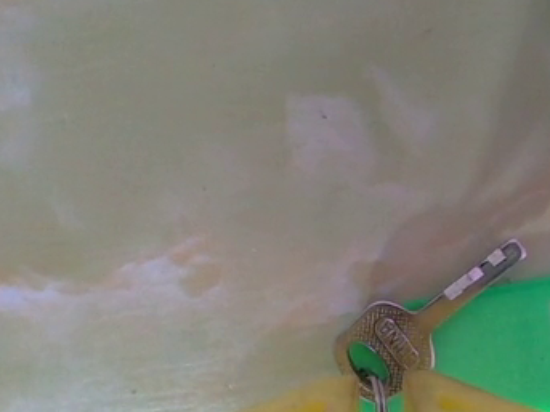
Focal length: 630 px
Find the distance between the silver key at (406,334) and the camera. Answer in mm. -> Around 103 millimetres.
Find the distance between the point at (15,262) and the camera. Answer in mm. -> Around 114 millimetres.
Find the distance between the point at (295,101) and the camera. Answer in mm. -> Around 101 millimetres.
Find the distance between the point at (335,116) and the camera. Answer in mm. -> Around 100 millimetres.
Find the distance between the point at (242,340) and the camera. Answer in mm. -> Around 110 millimetres.
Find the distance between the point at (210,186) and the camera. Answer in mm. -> Around 106 millimetres.
